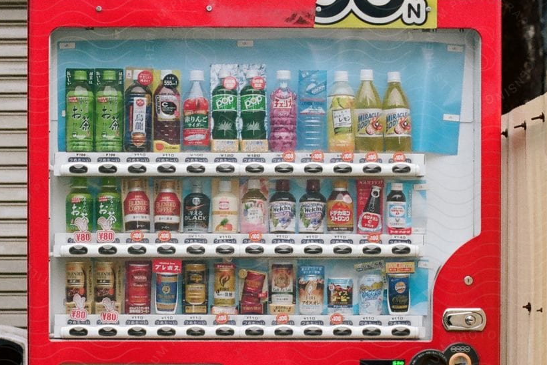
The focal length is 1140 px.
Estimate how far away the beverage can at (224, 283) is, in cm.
412.5
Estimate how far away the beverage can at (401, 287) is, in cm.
404.7
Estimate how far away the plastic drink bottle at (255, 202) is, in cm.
412.1
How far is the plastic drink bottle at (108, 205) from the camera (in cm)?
404.7
